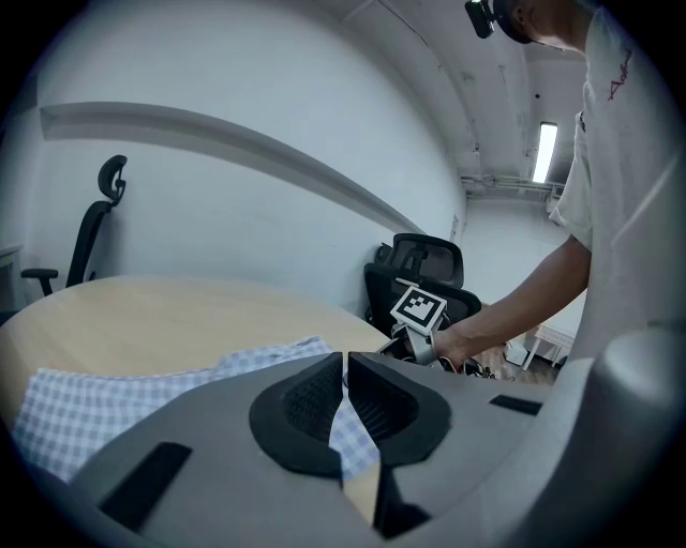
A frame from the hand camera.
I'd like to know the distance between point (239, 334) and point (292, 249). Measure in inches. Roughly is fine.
34 in
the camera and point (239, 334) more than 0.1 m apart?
Yes
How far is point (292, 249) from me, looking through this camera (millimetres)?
1093 mm
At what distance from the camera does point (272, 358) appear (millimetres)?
251 mm
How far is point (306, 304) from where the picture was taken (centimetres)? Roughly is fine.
58 cm
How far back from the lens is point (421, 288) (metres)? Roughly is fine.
0.55 m
